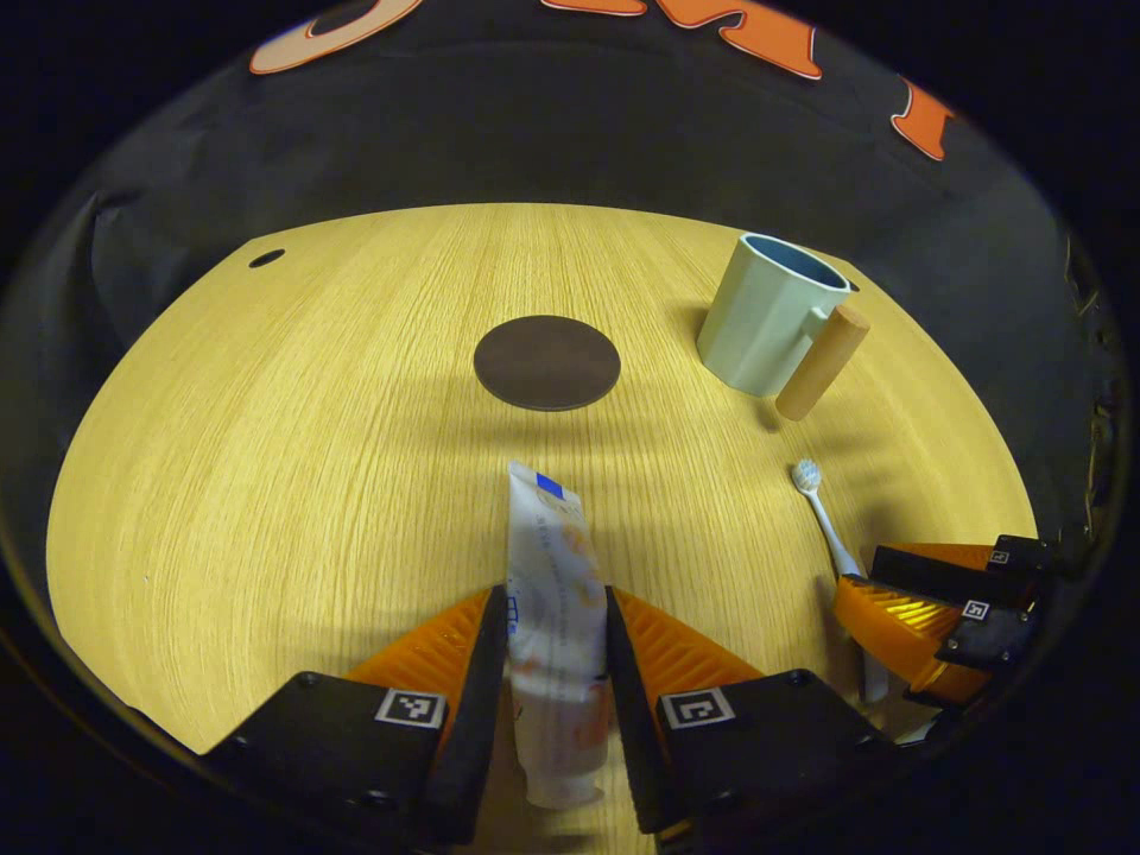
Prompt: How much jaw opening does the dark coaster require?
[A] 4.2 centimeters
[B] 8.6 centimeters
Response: B

